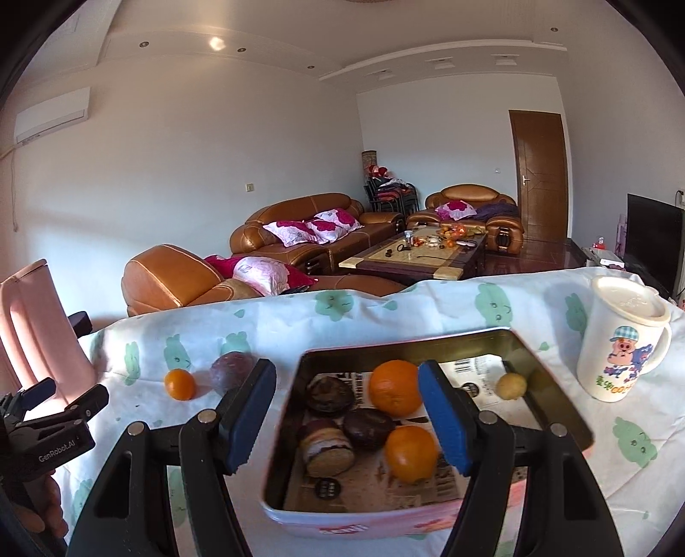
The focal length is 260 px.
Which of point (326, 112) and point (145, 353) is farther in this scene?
point (326, 112)

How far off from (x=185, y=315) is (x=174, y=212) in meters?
2.282

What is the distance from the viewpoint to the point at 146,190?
65.78 inches

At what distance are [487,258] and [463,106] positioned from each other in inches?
100.06

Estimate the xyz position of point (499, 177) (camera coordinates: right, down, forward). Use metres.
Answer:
(2.386, -1.816, 3.254)

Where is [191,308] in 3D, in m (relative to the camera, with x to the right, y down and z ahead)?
(-0.208, 0.018, 0.312)

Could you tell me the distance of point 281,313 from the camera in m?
0.279

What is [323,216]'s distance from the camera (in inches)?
115.25

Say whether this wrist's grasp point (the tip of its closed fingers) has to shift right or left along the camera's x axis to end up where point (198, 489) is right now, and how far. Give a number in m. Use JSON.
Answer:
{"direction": "left", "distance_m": 0.036}

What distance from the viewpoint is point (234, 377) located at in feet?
0.728

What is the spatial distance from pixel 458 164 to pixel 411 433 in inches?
172.04

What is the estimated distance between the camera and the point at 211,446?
6.0 cm

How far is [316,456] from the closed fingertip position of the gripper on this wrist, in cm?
6.9

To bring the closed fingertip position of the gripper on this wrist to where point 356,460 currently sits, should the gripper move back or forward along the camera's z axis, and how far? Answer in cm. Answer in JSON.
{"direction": "forward", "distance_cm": 3.6}

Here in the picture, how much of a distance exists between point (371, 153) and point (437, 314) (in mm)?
4691

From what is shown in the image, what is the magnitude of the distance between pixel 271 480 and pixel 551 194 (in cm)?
456.9

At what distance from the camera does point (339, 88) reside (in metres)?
3.453

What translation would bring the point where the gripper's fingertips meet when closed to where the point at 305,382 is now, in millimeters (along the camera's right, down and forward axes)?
(-36, 41, 93)

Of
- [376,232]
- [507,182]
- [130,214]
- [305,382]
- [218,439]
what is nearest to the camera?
[218,439]

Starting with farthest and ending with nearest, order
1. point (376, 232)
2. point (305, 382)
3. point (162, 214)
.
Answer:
point (376, 232)
point (162, 214)
point (305, 382)

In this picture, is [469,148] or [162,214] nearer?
[162,214]

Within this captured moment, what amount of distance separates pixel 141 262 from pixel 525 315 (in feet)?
4.815

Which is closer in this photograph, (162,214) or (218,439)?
(218,439)

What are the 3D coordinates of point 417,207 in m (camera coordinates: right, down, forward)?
(1.208, -1.463, 4.109)

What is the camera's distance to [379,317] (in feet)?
0.850

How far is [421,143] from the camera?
3678 mm

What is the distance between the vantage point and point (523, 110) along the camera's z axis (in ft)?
8.388
